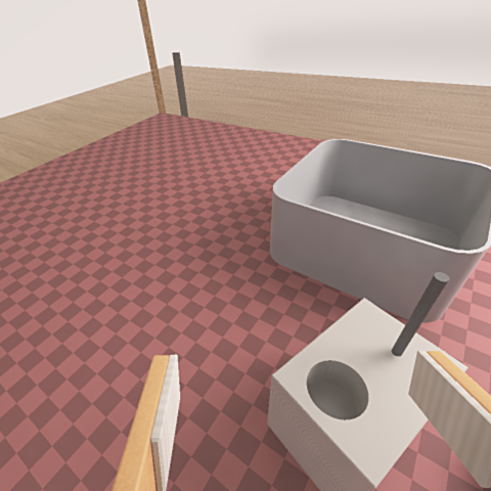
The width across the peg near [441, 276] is 6 millimetres.
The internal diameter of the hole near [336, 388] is 32 millimetres.
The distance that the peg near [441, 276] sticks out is 65 millimetres.
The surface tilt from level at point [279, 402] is 90°.
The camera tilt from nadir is 49°.
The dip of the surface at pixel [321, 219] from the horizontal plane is 90°.
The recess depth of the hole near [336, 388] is 27 millimetres.
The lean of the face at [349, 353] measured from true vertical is 90°.
